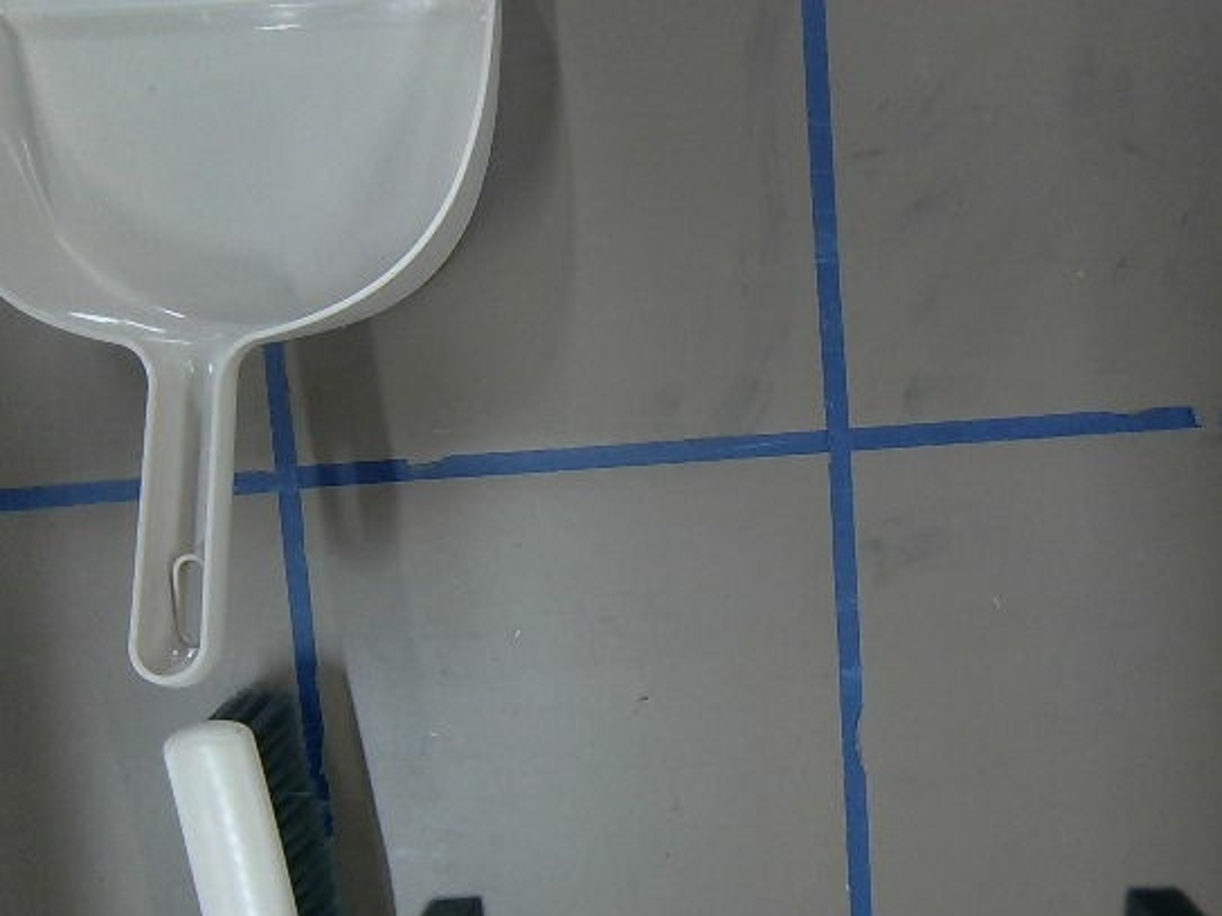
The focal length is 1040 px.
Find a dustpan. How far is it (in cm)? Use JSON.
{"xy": [237, 174], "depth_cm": 44.6}
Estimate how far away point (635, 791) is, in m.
0.47
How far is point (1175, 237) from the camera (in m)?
0.44
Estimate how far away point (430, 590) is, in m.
0.47
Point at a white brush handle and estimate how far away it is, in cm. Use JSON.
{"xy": [212, 759], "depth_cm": 41.5}
